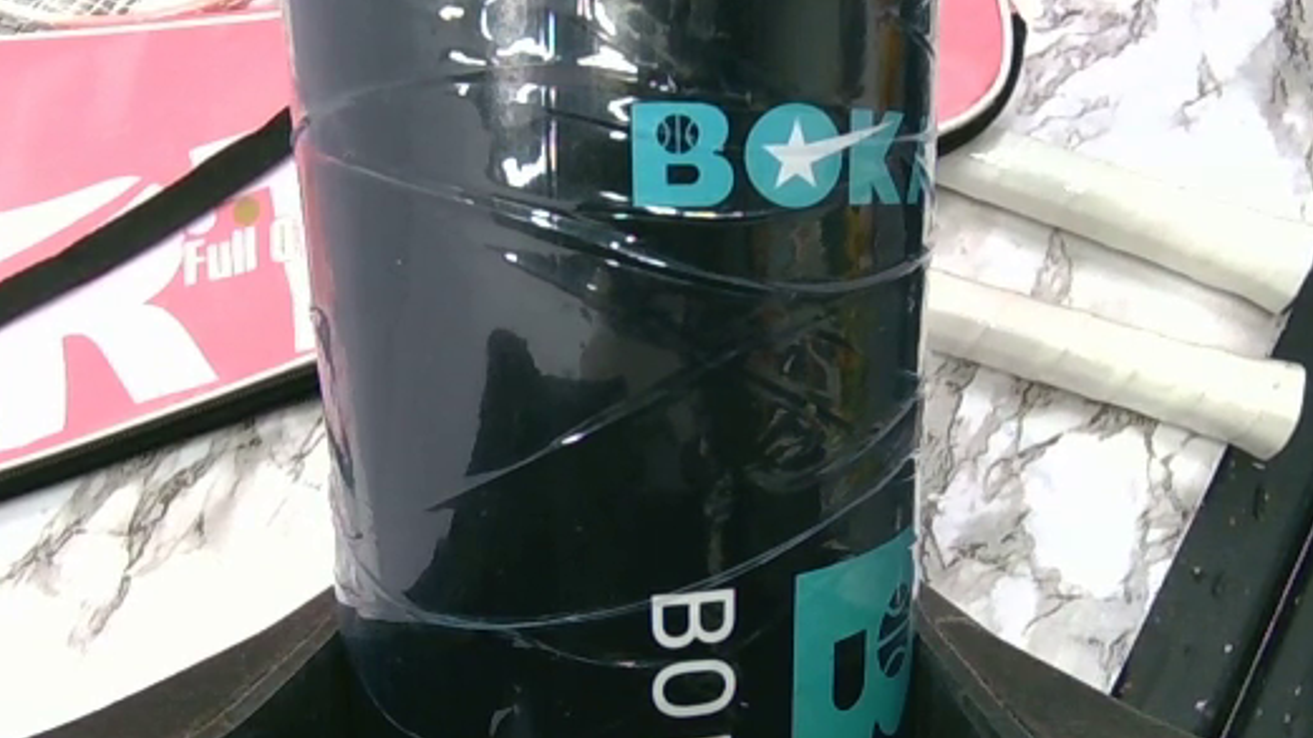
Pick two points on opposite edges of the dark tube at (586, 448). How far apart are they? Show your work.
True size ≈ 5.6 cm
Edges: (333, 448), (913, 448)
Apparent size = 913 − 333 = 580 px
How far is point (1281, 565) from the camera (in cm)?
30.4
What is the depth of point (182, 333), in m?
0.36
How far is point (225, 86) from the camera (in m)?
0.39
